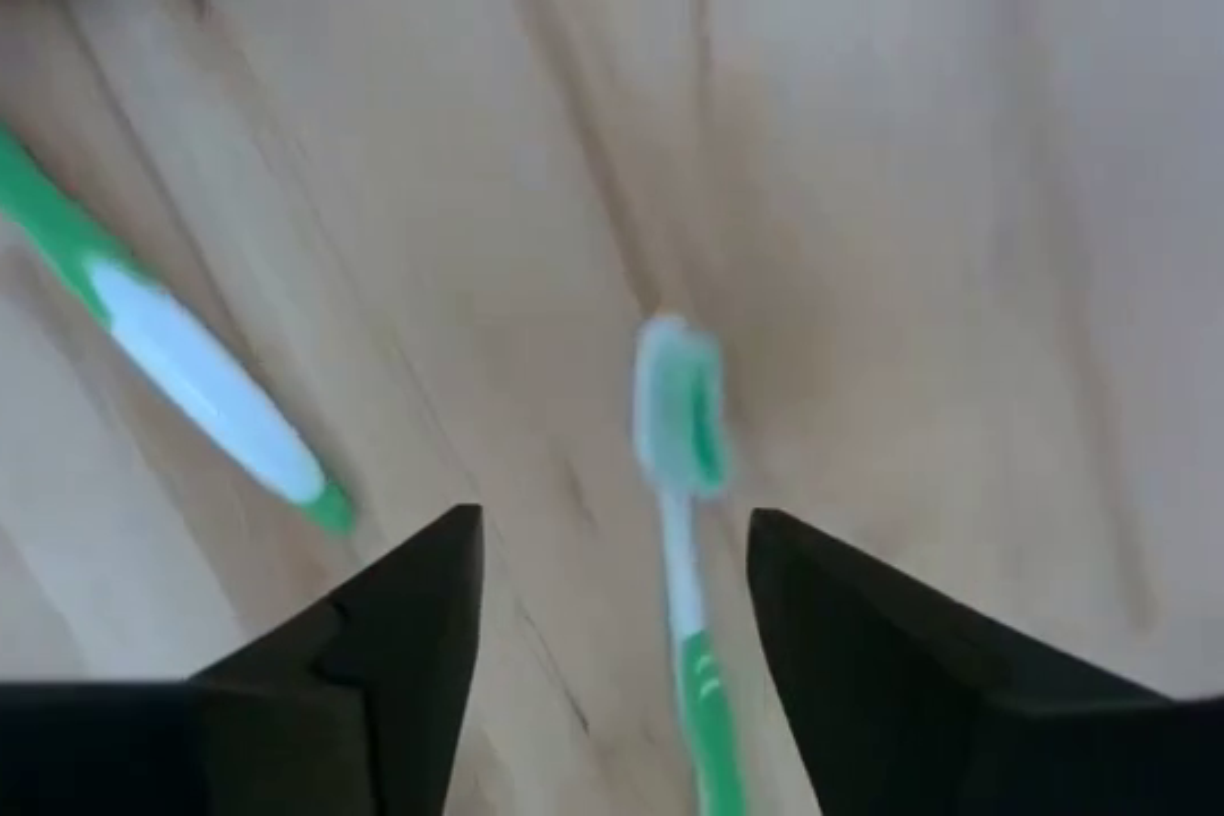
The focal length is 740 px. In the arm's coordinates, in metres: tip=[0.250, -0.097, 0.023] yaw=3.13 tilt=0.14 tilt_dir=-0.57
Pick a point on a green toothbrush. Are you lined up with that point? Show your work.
Green toothbrush: at (683, 565)
Where the gripper would land: (623, 446)
Error right in the picture ≈ 0.013 m
Error up in the picture ≈ -0.026 m
Picture right, in the arm's axes = (cos(yaw), sin(yaw)) = (cos(3.13), sin(3.13)) = (-1.000, 0.012)
Picture up, in the arm's axes = (-sin(yaw), cos(yaw)) = (-0.012, -1.000)
Move = error right * picture right + error up * picture up = 0.013 * (-1.000, 0.012) + (-0.026) * (-0.012, -1.000) = (-0.013, 0.026) m
Target = tip + move = (0.250, -0.097) + (-0.013, 0.026) = (0.237, -0.071) m
Distance to move = sqrt((-0.013)^2 + 0.026^2) = 0.029 m
Lined up (within 0.02 m)? 0.029 >= 0.02, so no
